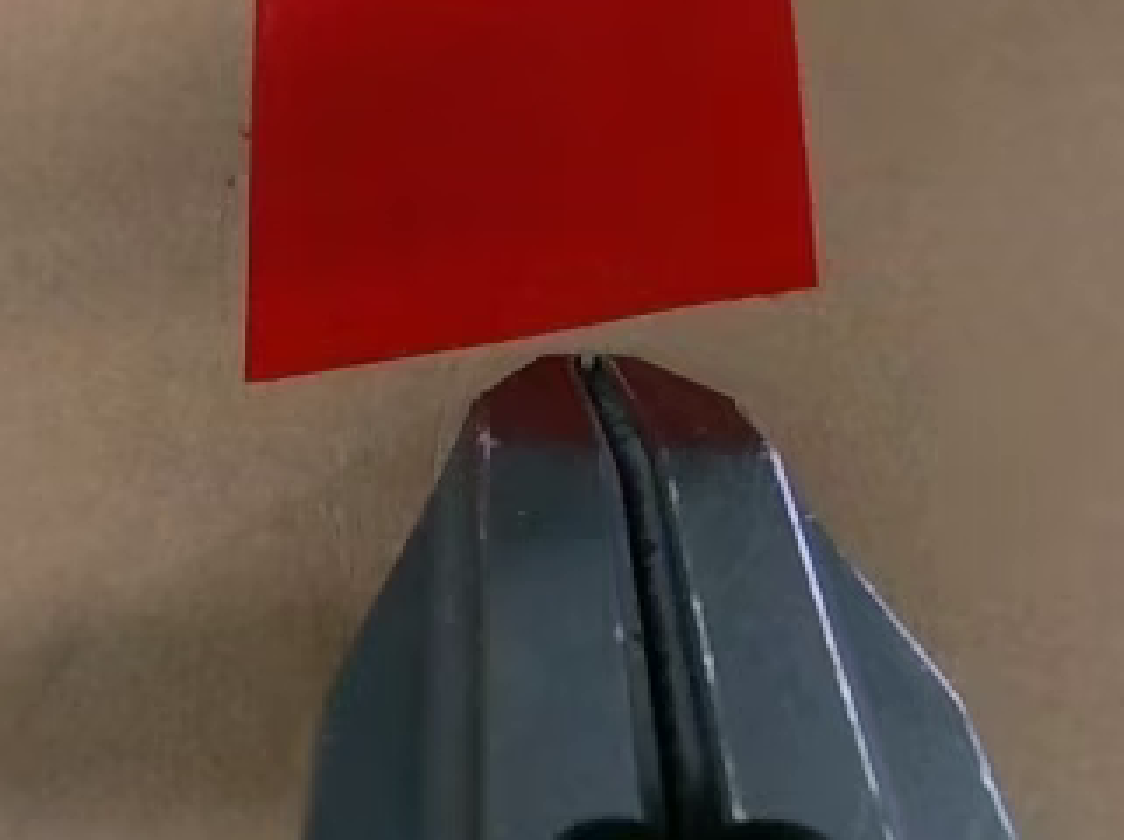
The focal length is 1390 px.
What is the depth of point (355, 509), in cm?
10.4
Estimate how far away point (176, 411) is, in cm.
10.6
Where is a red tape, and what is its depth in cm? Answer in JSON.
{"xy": [526, 85], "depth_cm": 11.5}
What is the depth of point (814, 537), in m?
0.074
